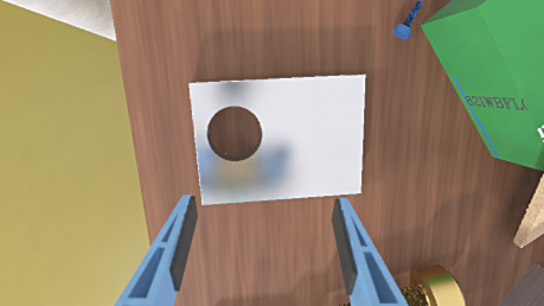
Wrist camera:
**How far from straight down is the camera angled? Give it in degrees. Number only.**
13

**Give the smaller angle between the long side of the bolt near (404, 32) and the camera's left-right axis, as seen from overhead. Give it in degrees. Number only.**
60

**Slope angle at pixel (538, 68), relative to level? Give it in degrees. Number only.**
0

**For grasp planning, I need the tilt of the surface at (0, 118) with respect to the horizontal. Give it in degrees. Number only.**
0

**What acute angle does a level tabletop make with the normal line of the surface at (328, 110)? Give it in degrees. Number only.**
90

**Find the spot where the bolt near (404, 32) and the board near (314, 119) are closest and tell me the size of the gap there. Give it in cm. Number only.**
3.1

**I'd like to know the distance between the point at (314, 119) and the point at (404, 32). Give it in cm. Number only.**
7.1

